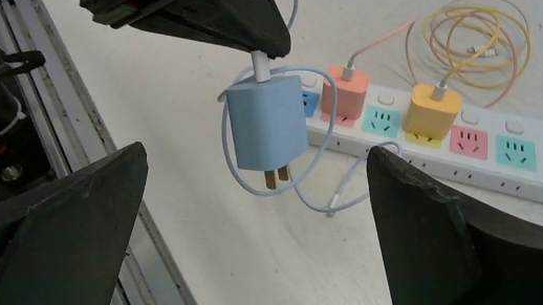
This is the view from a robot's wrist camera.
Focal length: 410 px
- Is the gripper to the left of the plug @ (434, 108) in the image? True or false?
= true
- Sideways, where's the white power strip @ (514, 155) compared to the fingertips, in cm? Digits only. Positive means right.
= 22.9
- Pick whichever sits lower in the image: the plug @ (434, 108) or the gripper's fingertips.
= the gripper's fingertips
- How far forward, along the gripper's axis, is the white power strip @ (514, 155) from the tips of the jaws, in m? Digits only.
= 0.125
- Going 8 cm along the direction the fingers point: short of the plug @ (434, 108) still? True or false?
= true
